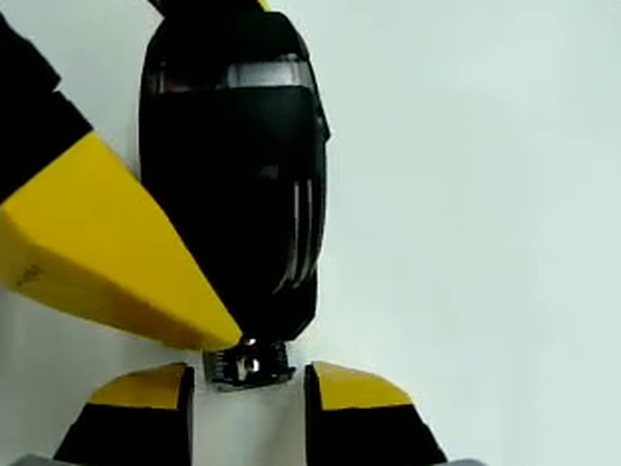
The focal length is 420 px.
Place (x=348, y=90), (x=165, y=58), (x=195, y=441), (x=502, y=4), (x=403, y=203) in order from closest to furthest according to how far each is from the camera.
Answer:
(x=165, y=58)
(x=195, y=441)
(x=403, y=203)
(x=348, y=90)
(x=502, y=4)

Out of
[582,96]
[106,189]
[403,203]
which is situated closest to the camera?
[106,189]

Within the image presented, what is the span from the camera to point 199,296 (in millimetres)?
70

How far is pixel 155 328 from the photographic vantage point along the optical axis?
0.221 ft

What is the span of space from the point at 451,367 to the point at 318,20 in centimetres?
20.6

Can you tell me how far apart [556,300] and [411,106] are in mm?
122

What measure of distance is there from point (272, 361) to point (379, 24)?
0.213m

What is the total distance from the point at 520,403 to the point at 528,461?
2.5 cm

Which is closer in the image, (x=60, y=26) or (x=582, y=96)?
(x=60, y=26)

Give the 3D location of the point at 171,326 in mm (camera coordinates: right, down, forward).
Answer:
(-23, 16, 67)

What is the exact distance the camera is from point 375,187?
182 millimetres

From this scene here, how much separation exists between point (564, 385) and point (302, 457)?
112 millimetres

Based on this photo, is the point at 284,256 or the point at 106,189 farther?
the point at 284,256

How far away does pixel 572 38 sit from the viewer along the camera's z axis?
28.1cm

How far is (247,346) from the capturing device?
12.5 centimetres

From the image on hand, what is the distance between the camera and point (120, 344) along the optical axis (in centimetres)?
13.6

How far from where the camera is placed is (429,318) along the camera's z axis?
0.157 m

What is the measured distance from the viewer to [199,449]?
0.124 metres

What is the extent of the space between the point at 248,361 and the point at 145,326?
0.210 feet

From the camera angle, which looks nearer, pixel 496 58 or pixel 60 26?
pixel 60 26

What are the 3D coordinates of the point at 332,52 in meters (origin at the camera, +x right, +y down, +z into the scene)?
(0.014, -0.101, 0.221)

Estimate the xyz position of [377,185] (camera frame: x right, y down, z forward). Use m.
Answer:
(0.030, -0.020, 0.182)

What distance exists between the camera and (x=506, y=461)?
13.3 cm
